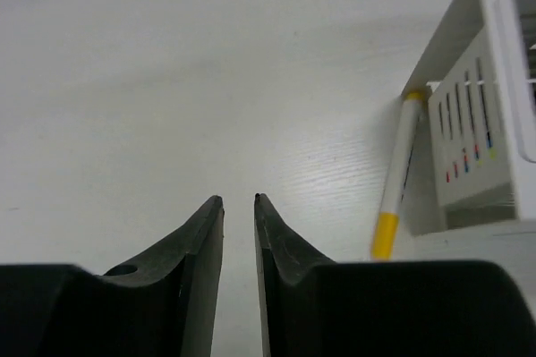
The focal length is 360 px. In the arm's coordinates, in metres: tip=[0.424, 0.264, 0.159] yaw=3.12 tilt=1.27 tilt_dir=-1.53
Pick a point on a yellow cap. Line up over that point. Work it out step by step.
Yellow cap: at (387, 223)
Going straight down, the gripper lands at: (277, 242)
Error right in the picture ≈ 0.077 m
Error up in the picture ≈ 0.010 m
Picture right, in the arm's axes = (cos(yaw), sin(yaw)) = (cos(3.12), sin(3.12)) = (-1.000, 0.022)
Picture up, in the arm's axes = (-sin(yaw), cos(yaw)) = (-0.022, -1.000)
Move = error right × picture right + error up × picture up = 0.077 × (-1.000, 0.022) + 0.010 × (-0.022, -1.000) = (-0.077, -0.008) m
Target = tip + move = (0.424, 0.264) + (-0.077, -0.008) = (0.347, 0.256) m
Length of the move = √((-0.077)² + (-0.008)²) = 0.077 m
Lined up already (within 0.02 m)? 0.077 ≥ 0.02, so no
